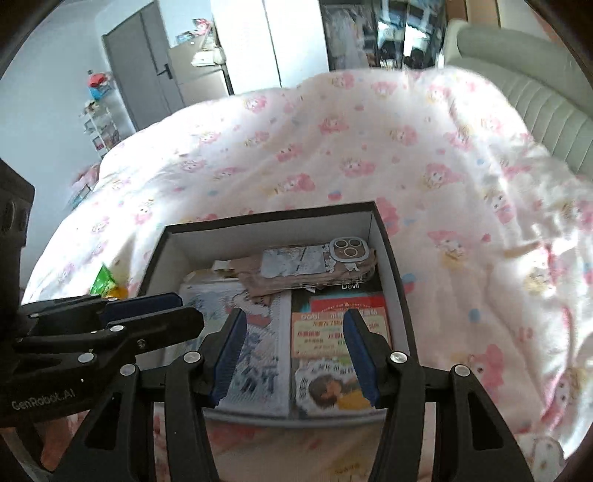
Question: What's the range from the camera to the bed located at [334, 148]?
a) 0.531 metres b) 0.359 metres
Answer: a) 0.531 metres

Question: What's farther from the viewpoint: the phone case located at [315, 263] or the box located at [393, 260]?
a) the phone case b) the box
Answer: a) the phone case

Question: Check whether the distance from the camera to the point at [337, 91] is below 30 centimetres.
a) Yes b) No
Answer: b) No

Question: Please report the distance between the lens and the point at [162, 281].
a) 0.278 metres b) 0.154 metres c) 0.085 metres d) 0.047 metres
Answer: a) 0.278 metres

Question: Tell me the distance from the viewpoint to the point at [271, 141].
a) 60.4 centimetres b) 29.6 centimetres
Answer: a) 60.4 centimetres

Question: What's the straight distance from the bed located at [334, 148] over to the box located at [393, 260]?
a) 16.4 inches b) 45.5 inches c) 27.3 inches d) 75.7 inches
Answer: a) 16.4 inches

